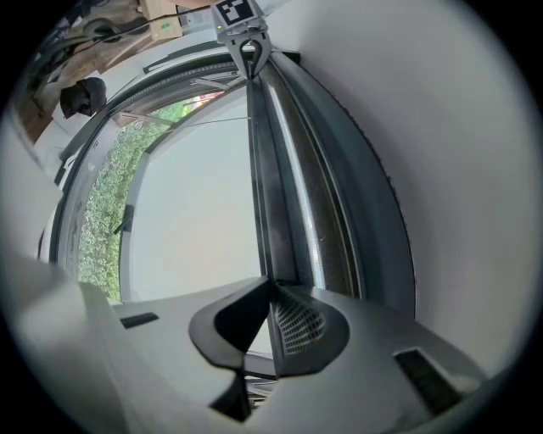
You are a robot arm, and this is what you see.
Operator: What distance separates the spot at (221,258) from the camera, in metres?
Robot: 0.241
Operator: how far is it the spot at (221,258) to the spot at (194,275)
In metres, please.
Robot: 0.098
Operator: i need the depth for the spot at (179,219)
In metres, please.
Robot: 0.316
Operator: Based on this photo, what's the distance between the spot at (179,219) and the spot at (242,178), in metres?
Robot: 0.218
Operator: Determine whether the spot at (194,275) is positioned at a distance of less than 0.58 m from the camera. Yes or no?
Robot: yes
Operator: Can you tell how far the spot at (242,178) is from the camera, in metres?
Robot: 0.290
